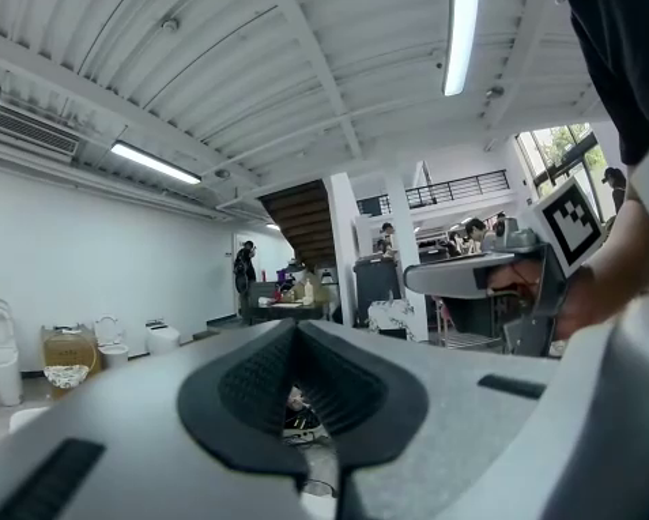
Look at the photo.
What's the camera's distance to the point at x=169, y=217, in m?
3.07 m
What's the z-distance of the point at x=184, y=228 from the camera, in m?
3.41 m
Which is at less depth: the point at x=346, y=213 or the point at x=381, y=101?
the point at x=381, y=101
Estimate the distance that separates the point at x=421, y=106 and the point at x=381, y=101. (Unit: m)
0.53 m
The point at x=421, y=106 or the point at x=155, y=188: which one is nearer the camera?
the point at x=421, y=106
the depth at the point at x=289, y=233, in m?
4.46 m
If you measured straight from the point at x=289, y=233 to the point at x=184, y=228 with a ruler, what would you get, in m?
2.21 m
